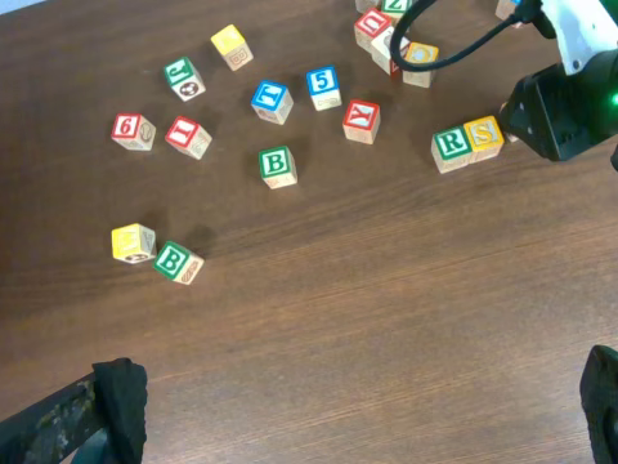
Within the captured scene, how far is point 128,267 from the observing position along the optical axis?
46.4cm

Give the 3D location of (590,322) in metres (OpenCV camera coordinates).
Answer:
(0.251, 0.081, 0.347)

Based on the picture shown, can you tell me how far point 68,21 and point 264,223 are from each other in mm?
405

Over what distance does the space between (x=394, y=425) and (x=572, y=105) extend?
0.300m

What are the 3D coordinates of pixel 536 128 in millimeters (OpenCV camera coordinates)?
(177, -81, 308)

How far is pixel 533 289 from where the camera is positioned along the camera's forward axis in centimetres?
36.5

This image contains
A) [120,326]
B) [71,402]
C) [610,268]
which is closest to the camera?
[71,402]

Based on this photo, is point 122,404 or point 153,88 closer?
point 122,404

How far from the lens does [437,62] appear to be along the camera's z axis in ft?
1.258

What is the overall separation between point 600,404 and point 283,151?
37.1 centimetres

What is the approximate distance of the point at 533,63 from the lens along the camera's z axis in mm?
421

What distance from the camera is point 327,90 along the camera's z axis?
43.2 cm

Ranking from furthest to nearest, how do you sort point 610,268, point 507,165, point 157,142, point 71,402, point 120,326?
point 157,142 > point 120,326 > point 507,165 > point 610,268 > point 71,402

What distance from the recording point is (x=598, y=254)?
359 millimetres

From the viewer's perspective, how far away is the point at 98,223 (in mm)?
487

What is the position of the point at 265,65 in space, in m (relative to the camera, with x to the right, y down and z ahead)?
(-0.049, -0.194, 0.494)

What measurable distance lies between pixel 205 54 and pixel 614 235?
1.600ft

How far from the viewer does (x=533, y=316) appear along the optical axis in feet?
1.180

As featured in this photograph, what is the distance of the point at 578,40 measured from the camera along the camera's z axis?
0.275 m

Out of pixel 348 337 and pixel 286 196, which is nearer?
pixel 348 337

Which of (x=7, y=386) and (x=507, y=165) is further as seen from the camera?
(x=7, y=386)

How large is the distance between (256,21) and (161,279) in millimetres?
324

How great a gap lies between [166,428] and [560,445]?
35.6 centimetres
